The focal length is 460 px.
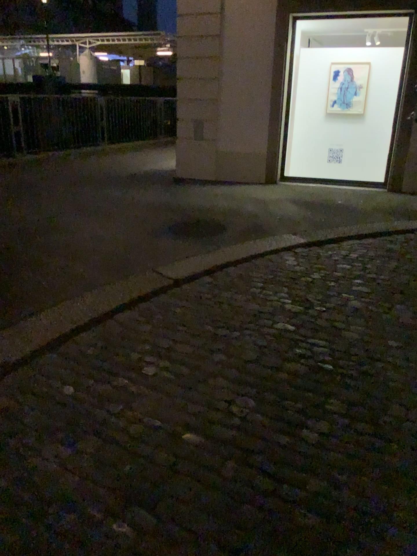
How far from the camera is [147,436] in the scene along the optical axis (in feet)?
6.28

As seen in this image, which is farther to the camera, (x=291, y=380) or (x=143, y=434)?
(x=291, y=380)

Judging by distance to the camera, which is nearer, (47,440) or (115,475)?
(115,475)

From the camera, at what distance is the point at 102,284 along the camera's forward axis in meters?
3.34

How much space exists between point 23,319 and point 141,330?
0.73 metres

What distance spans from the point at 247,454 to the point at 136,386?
0.70 metres

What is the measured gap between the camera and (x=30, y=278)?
3.37 metres

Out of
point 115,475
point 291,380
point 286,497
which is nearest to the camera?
point 286,497

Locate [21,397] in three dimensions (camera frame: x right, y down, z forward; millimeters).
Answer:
(-890, 601, 2197)

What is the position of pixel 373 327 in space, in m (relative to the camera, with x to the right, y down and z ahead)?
(0.99, 0.33, 2.73)

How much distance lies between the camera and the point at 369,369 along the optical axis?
7.66 ft

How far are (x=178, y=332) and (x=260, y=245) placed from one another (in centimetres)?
169

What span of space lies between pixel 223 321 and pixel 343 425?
1.10 metres

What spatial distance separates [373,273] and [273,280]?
78 cm

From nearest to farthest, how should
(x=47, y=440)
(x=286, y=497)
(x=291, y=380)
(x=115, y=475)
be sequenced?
1. (x=286, y=497)
2. (x=115, y=475)
3. (x=47, y=440)
4. (x=291, y=380)

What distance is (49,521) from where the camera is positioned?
1.53 metres

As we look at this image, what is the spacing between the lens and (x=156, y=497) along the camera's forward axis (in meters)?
1.61

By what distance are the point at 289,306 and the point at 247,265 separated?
2.65 ft

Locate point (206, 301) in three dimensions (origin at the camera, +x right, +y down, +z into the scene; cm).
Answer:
(-1, 21, 315)

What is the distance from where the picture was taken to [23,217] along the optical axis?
15.5 feet

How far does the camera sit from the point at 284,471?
5.60 feet

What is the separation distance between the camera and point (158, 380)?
2.31 meters
